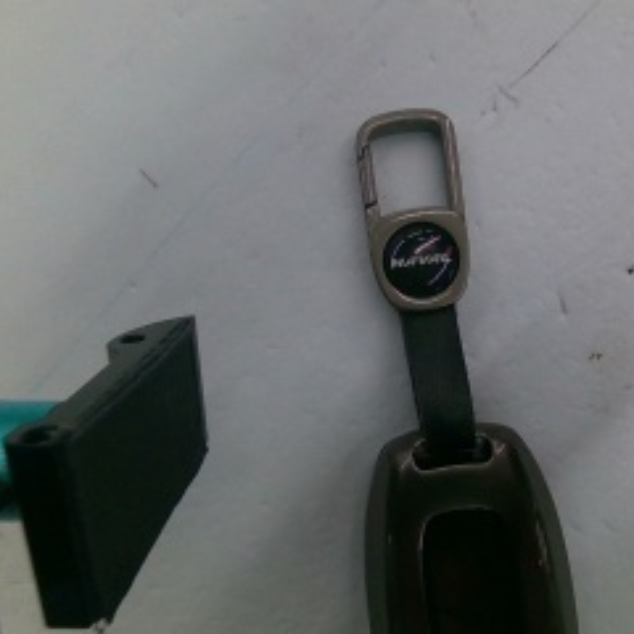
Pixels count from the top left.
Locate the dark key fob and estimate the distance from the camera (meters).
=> (471, 527), 0.110 meters
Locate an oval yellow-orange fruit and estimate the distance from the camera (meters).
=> I don't see an oval yellow-orange fruit.
